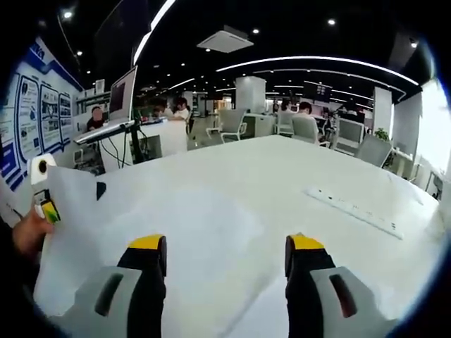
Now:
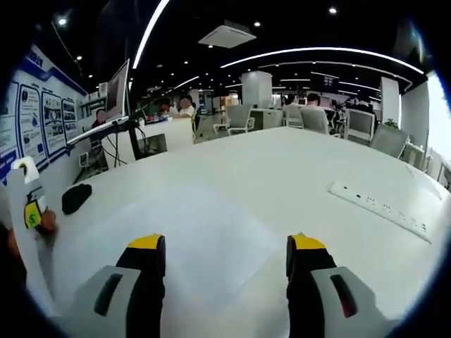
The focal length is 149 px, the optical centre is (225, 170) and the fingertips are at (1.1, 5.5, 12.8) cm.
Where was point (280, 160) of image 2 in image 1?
[270, 167]
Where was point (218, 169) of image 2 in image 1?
[219, 172]
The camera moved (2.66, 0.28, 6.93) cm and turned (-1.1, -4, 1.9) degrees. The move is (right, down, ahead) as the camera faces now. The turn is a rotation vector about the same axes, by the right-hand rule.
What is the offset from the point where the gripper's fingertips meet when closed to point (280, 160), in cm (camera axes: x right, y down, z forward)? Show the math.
Same point in image 1: (270, 167)
Lens distortion: small
With the camera's turn undone = (270, 167) rotated by (1.1, 4, -1.9) degrees = (281, 162)
Disparity in y = 162 - 160 = 2 px, too small to triangulate
Depth ~ 34.7 cm
Right of the camera ~ 13.3 cm
Down from the camera ~ -2.4 cm
Offset = (right, down, depth) - fingertips = (13.3, -2.4, 34.7) - (1.1, 5.5, 12.8) = (12.2, -7.9, 21.9) cm
Would closing now pinch that exact spot? no
